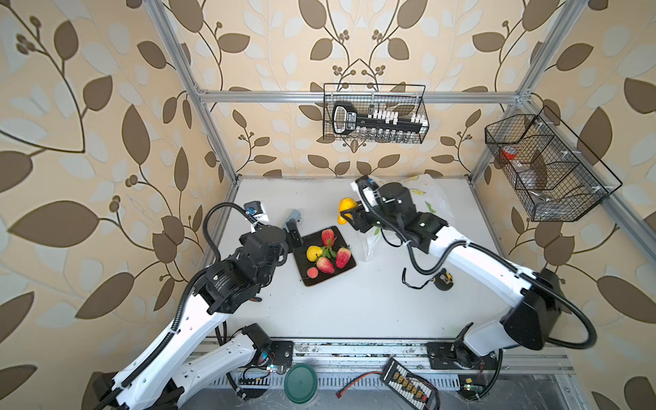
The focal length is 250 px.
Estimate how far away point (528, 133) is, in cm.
86.3
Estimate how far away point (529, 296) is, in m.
0.421
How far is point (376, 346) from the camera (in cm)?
77.9
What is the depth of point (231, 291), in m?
0.422
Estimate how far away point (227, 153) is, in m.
1.158
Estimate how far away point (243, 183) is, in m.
1.222
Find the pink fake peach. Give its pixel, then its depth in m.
(313, 272), 0.886 m
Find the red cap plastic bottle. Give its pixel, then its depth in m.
(525, 175), 0.716 m
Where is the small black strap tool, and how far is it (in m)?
(443, 281), 0.869 m
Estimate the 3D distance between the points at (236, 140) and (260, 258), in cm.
80.5
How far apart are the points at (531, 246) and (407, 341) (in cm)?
56.3
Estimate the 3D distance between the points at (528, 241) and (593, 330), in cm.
62.1
